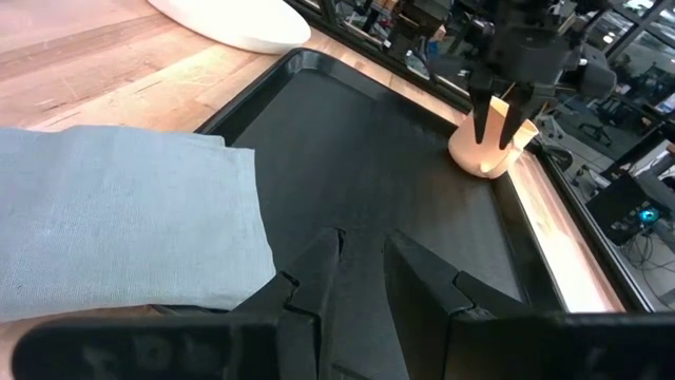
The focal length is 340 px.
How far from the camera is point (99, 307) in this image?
0.150m

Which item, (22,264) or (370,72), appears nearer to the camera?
(22,264)

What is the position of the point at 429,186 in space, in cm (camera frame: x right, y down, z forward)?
(10.9, -0.6, 39.9)

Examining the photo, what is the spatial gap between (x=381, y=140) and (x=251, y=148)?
0.595 feet

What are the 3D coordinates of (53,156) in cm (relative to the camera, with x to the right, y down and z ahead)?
(-16.1, -2.0, 19.4)

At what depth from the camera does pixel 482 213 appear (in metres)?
0.408

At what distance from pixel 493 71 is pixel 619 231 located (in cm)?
334.2

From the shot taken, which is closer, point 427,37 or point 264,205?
point 264,205

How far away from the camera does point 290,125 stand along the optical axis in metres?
0.357

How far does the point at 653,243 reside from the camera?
280.9 cm

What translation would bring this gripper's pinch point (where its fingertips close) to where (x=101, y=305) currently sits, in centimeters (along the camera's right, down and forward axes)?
(-11.3, 3.2, 4.0)

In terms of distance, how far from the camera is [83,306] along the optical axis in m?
0.146

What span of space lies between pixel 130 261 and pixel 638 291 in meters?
0.523

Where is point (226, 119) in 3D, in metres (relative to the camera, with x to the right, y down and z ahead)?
(-0.093, -0.060, 0.292)

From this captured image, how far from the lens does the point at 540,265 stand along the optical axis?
336 mm

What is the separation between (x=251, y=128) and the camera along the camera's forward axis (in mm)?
323

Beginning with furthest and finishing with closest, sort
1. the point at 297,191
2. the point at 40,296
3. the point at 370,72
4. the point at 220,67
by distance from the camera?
1. the point at 370,72
2. the point at 220,67
3. the point at 297,191
4. the point at 40,296

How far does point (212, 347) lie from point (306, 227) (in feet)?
0.745

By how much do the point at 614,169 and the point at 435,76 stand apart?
3928mm

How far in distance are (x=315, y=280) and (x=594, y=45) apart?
420 mm

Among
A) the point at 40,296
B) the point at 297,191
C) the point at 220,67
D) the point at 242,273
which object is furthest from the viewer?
the point at 220,67

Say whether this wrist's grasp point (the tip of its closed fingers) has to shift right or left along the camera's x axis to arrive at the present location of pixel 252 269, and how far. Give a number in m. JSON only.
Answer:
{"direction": "left", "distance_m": 0.060}

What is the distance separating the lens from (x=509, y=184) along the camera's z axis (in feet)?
1.480

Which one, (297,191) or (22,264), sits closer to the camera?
(22,264)

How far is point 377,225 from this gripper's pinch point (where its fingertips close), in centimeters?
19.7

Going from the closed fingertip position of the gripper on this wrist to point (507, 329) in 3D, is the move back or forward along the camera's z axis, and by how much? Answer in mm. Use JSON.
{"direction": "back", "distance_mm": 68}

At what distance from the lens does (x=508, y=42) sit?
0.334 m
